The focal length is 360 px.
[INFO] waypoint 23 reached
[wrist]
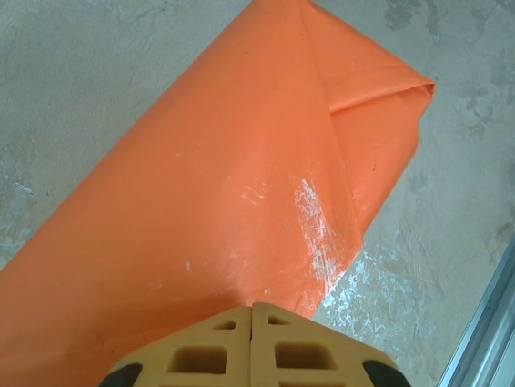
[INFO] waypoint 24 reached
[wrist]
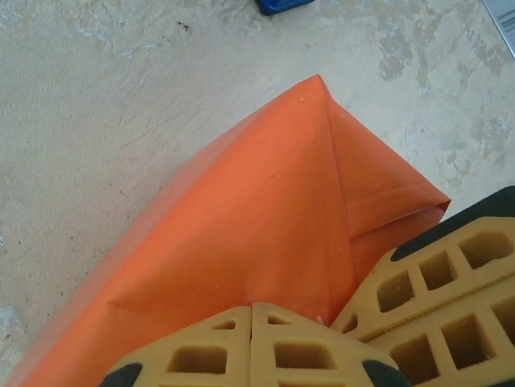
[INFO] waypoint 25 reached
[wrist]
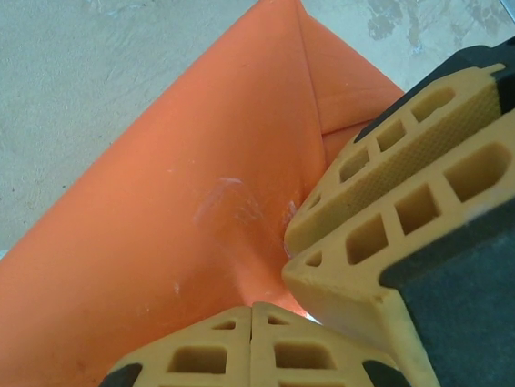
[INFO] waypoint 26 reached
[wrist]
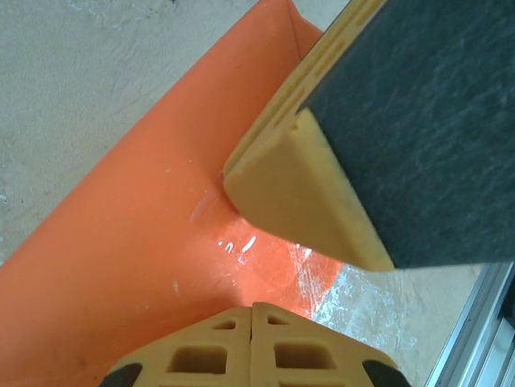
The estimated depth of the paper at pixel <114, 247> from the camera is 8.1 cm.
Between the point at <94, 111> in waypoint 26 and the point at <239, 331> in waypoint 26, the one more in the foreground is the point at <239, 331> in waypoint 26.
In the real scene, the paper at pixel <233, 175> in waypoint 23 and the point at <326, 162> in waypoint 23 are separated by 2.9 cm, point to point.
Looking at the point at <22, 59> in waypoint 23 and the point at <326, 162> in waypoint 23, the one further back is the point at <22, 59> in waypoint 23.
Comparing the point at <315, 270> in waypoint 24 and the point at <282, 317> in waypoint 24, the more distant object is the point at <315, 270> in waypoint 24.
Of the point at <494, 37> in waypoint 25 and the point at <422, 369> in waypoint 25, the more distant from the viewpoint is the point at <494, 37> in waypoint 25.
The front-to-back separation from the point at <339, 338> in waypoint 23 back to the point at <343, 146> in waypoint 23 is 3.9 cm.
